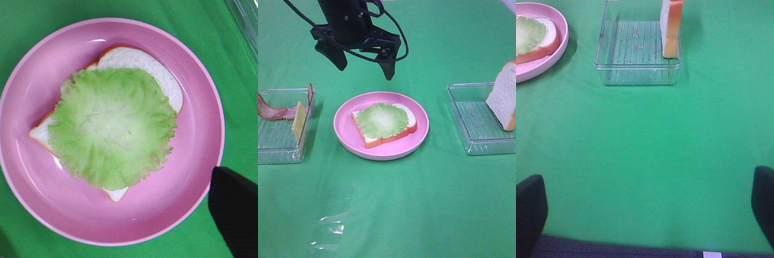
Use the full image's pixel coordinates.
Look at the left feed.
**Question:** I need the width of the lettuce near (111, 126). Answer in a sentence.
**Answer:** A gripper closing on the lettuce near (111, 126) needs an opening of about 4.4in.

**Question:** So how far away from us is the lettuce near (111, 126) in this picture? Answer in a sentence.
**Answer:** From where the picture was taken, the lettuce near (111, 126) is about 9.6in away.

